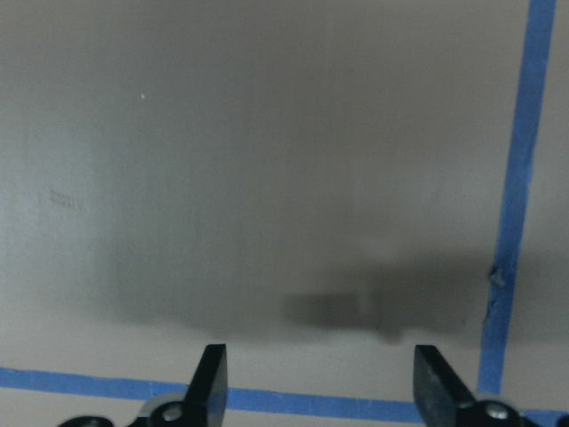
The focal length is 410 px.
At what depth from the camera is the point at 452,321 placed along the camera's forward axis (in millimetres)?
175

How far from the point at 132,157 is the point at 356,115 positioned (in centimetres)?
9.3

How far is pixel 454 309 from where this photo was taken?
0.175 metres

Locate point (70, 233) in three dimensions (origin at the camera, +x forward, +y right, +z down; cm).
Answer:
(17.6, -9.3, 0.9)

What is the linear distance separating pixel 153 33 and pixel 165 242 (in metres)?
0.085

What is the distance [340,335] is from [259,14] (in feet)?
0.447

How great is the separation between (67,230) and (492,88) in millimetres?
185

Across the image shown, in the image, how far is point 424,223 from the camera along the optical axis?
6.69 inches

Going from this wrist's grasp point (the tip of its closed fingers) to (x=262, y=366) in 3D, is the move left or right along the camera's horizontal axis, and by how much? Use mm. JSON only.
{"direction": "left", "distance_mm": 23}

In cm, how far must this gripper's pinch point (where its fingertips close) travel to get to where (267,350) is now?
2.9

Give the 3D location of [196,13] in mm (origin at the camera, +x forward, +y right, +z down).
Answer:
(162, -36, -78)

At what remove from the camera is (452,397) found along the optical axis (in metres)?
0.115

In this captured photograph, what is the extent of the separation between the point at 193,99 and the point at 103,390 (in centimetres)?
13.5

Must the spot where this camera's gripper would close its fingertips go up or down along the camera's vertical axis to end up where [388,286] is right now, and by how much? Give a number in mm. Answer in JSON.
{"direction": "up", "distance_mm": 27}

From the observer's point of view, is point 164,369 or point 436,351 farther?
point 164,369

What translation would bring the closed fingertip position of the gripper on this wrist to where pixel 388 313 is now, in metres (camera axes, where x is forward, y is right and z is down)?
(0.015, 0.031, -0.015)

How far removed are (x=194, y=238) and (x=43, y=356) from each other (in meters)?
0.089

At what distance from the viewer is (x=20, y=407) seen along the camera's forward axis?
18.9 cm

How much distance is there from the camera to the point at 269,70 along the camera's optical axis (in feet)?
0.536

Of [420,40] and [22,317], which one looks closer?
[420,40]

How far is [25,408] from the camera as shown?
18.9 cm

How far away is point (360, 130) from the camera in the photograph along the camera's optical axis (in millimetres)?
165

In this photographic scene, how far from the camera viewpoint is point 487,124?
0.536ft

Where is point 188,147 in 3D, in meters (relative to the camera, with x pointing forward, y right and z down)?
(0.169, -0.041, -0.027)
